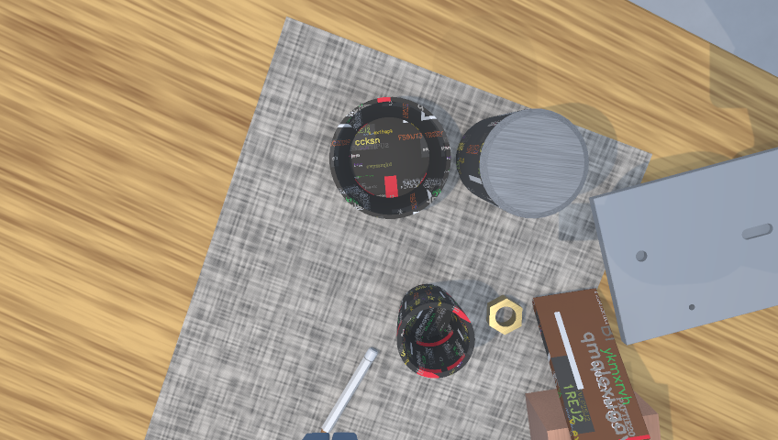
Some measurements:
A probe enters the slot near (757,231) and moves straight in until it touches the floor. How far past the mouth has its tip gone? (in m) 0.004
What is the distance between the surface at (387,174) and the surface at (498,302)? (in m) 0.133
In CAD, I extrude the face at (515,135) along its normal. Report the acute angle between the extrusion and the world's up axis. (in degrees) 0
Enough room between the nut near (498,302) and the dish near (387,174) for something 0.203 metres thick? No
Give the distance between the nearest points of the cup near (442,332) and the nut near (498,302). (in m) 0.025
